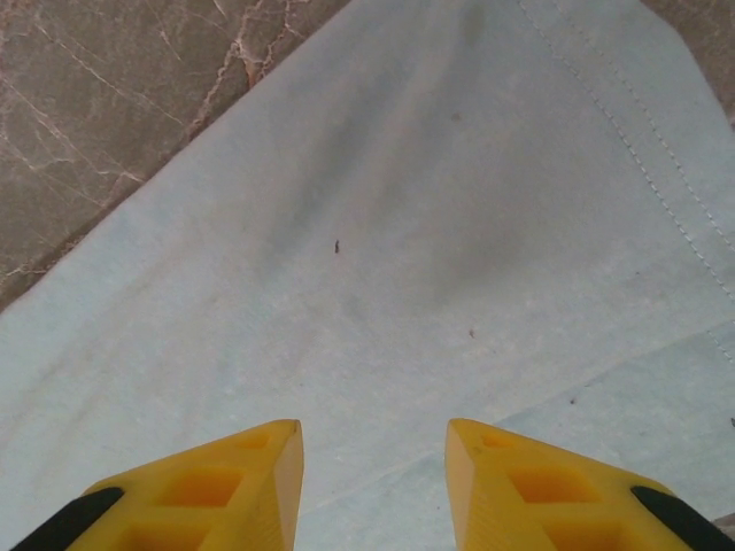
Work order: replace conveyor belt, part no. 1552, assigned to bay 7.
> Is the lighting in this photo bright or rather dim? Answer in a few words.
Rather dim, with soft shadows
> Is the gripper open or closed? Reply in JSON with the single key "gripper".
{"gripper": "open"}
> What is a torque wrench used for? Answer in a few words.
Tightening bolts to a set torque
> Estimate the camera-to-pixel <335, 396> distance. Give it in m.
0.159
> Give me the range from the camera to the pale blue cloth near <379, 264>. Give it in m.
0.140
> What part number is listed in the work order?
The part number listed is 1552.
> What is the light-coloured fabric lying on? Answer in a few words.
A brown, marble-look surface with pale veins
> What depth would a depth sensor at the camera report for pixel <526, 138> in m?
0.123
